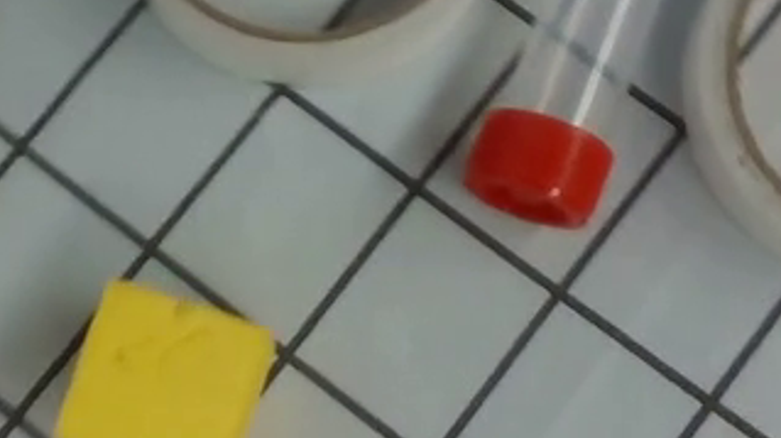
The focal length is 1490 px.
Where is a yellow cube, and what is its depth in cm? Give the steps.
Pixel: (170, 375)
Edges: (82, 356), (251, 414)
Size in pixels = sqrt((251 - 82)^2 + (414 - 356)^2) = 179 px
True size ≈ 3.6 cm
Depth = focal length * true size / size in pixels = 1490 * 3.6 / 179 = 30.0 cm
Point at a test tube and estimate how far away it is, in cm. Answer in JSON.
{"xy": [539, 167], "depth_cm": 30.4}
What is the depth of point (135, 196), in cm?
33.9
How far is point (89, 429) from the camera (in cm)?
29.4
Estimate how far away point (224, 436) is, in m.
0.29
